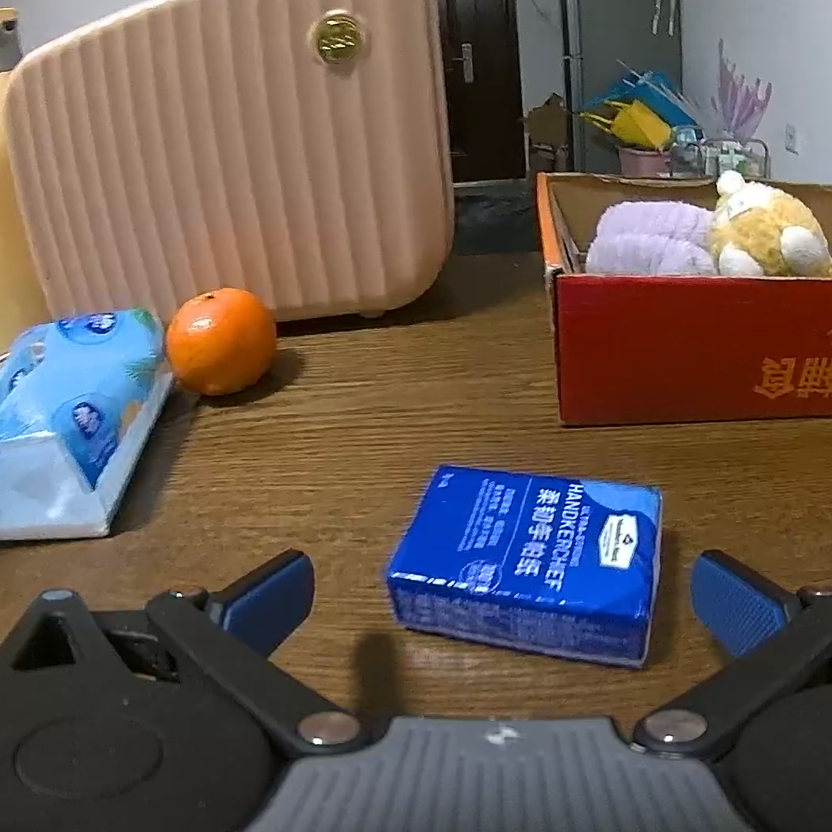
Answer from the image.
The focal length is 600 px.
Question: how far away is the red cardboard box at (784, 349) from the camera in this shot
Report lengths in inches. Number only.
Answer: 9.0

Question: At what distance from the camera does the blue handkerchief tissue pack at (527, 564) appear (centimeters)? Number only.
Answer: 15.7

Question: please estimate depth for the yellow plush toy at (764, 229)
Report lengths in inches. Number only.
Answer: 8.8

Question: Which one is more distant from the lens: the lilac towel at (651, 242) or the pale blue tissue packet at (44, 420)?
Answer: lilac towel

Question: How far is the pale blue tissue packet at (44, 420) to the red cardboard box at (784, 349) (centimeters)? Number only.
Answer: 30.6

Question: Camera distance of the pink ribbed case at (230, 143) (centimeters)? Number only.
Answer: 28.9

